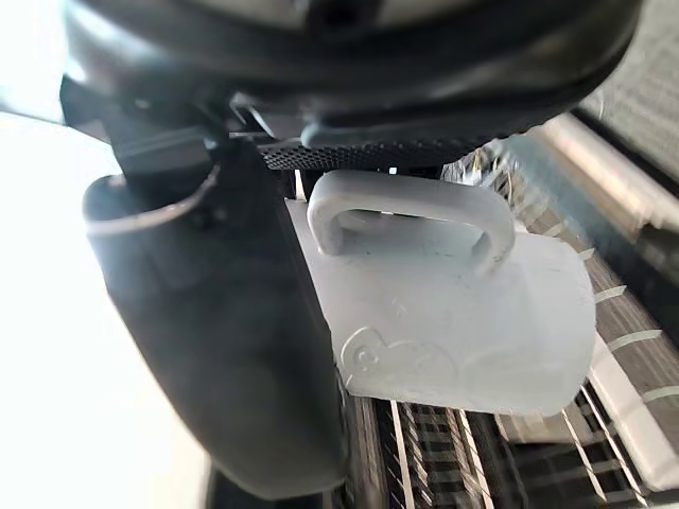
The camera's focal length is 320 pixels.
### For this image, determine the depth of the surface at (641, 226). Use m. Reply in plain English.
Around 0.149 meters.

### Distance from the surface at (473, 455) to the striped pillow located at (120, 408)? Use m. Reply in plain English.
The camera can't see the striped pillow from here.

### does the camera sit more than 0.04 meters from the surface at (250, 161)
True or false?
true

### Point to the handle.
(408, 207)

